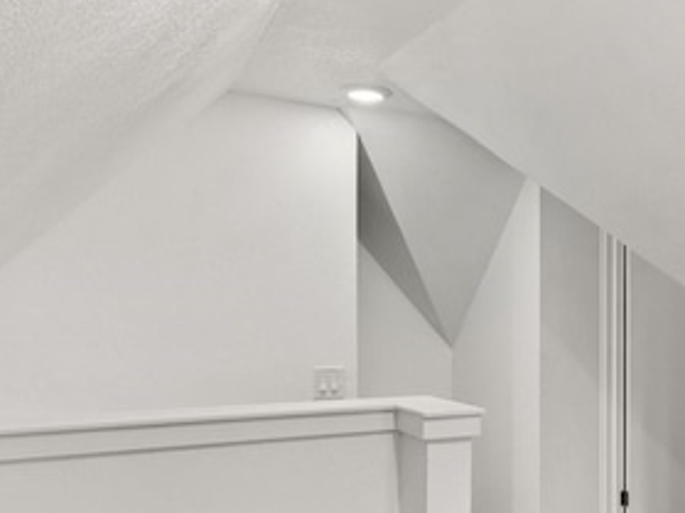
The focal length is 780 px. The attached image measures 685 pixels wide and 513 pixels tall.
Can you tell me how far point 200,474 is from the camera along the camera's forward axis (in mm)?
1984

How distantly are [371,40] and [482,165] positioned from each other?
1294 millimetres

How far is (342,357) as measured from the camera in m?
3.33

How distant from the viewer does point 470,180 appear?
3.58 metres

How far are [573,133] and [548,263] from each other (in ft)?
5.38

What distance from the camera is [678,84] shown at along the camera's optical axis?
4.88 feet

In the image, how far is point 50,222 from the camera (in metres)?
2.55

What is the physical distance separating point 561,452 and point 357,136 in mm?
1679

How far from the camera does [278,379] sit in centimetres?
322

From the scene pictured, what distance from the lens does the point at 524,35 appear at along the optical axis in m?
1.79

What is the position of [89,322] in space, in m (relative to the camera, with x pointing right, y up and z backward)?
(-0.86, -0.25, -3.01)

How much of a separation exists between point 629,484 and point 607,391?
670mm

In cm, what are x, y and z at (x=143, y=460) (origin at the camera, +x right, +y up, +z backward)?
(-45, -49, -195)

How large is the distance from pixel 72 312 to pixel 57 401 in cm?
31

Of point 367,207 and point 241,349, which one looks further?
point 367,207

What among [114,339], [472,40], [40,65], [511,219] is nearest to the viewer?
[40,65]

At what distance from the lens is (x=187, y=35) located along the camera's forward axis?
148 centimetres

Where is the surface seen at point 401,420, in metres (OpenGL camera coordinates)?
(0.17, -0.45, -2.12)

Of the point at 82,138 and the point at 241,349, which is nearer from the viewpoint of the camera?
the point at 82,138

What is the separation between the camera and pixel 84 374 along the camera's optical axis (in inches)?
118

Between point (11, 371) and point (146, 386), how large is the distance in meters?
0.42

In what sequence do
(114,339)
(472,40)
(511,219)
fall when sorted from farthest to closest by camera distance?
(511,219), (114,339), (472,40)

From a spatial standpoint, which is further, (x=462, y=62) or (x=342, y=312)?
(x=342, y=312)
